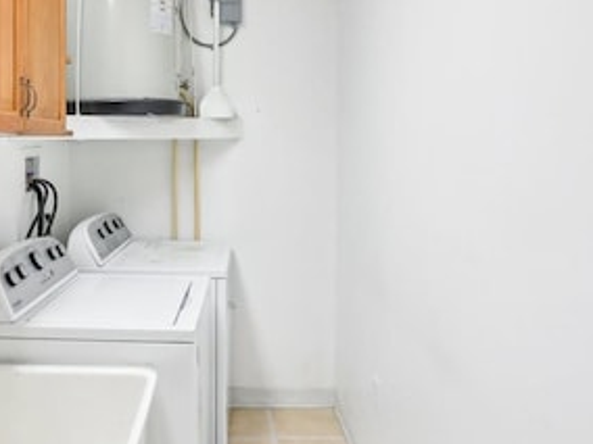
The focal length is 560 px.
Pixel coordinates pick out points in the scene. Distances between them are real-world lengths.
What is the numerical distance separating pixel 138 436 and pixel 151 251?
4.76 feet

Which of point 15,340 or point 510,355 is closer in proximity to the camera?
point 510,355

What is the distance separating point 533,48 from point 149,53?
1701 mm

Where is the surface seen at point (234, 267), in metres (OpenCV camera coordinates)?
(-0.34, 0.22, 2.94)

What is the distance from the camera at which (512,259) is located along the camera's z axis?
1.17 metres

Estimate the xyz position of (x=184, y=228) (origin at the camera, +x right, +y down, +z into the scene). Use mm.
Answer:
(-592, 19, 2873)

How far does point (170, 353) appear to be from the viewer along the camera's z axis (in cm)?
160

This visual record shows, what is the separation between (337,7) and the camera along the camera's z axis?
276 centimetres

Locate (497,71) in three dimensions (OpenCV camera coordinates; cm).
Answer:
(41, -32, 119)

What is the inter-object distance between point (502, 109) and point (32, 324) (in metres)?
1.34

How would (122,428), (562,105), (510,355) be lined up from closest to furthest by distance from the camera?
1. (562,105)
2. (510,355)
3. (122,428)

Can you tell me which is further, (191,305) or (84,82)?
(84,82)

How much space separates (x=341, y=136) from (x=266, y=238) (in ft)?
2.15

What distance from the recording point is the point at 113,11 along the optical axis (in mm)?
2220

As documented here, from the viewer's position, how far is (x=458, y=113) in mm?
1398

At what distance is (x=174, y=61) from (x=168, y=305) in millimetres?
1188

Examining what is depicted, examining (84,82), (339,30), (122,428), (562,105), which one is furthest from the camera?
(339,30)

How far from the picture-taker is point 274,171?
2884 mm

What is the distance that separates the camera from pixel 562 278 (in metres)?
1.01

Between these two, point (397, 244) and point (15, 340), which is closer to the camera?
point (15, 340)

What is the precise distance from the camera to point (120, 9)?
2.22m

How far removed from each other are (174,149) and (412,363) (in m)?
1.60

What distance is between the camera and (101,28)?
222 centimetres
